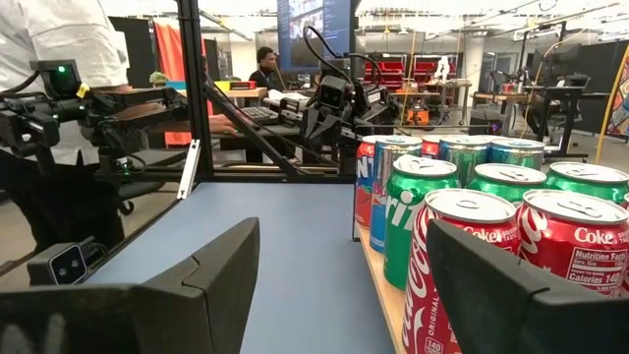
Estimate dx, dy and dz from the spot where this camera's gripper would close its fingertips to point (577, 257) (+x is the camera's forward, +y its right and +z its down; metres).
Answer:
(0.076, 0.142, 0.028)

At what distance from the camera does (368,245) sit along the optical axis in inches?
14.92

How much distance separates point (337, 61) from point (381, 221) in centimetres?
38.5

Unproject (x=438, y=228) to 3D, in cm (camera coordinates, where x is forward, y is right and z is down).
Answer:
(9.5, 3.6, 1.5)

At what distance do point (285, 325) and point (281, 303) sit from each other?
3.6cm

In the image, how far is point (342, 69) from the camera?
61.5 cm

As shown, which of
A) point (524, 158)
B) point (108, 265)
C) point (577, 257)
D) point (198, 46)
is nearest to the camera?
point (577, 257)

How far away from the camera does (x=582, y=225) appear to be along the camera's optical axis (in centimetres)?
18.7

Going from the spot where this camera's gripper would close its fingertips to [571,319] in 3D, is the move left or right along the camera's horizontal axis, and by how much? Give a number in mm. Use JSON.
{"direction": "right", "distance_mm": 30}

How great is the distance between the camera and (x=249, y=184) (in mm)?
765

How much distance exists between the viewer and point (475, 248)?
0.264ft

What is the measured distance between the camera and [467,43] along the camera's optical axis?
3970mm

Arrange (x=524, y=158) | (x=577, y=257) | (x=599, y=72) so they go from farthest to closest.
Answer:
(x=599, y=72)
(x=524, y=158)
(x=577, y=257)

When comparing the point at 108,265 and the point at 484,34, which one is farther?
the point at 484,34

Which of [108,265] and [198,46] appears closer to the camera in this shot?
[108,265]

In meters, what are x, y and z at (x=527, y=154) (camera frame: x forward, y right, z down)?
(0.334, 0.221, -0.025)

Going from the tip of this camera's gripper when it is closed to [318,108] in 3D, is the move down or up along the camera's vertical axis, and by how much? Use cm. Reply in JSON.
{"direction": "up", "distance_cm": 15.0}

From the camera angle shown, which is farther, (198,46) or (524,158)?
(198,46)

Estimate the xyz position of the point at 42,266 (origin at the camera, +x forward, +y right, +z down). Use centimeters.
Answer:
(36.4, -32.1, 10.3)

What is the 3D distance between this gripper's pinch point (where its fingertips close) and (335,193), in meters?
0.590

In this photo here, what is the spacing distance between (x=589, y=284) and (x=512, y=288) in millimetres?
178

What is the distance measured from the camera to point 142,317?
4.6cm

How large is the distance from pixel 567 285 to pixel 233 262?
7.3 centimetres

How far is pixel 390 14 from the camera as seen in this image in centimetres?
389.1

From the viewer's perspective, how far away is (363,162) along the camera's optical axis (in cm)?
41.5

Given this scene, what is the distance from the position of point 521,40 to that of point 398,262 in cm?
463.1

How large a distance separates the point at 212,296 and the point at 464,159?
335 millimetres
